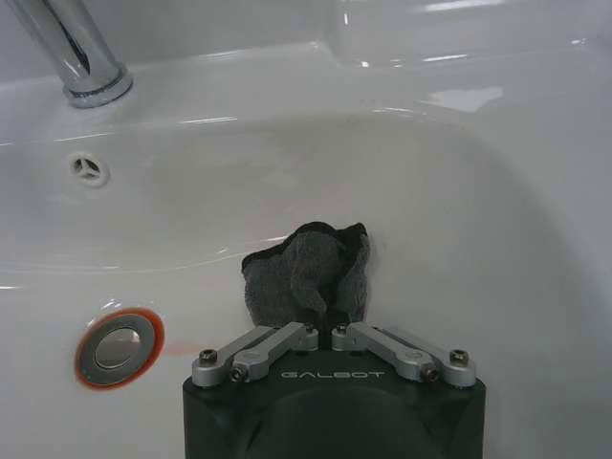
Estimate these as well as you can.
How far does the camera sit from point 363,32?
28.6 cm from the camera.
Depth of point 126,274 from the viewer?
The depth is 30.9 cm.
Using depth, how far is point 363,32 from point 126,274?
27.0 cm or so.
